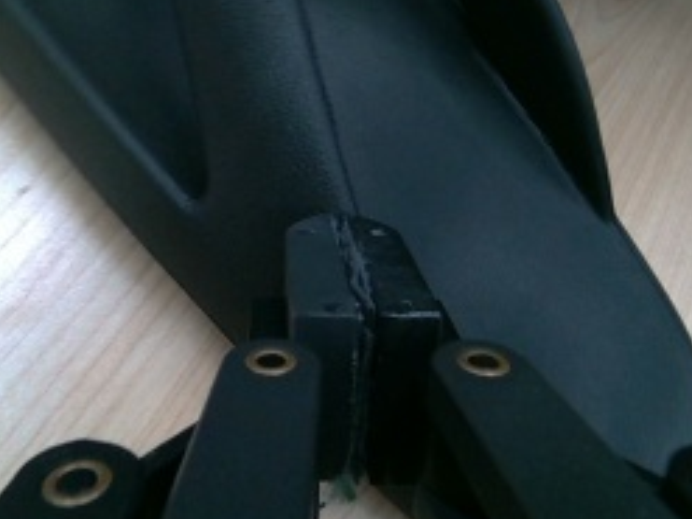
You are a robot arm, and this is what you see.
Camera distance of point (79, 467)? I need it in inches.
Approximately 2 in.
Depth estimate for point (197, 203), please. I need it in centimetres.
11 cm or so.
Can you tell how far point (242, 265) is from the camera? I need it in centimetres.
11 cm or so.
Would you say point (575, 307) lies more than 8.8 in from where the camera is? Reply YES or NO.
NO
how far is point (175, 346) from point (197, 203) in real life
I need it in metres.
They're about 0.04 m apart.
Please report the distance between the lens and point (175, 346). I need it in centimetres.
About 13 cm from the camera.
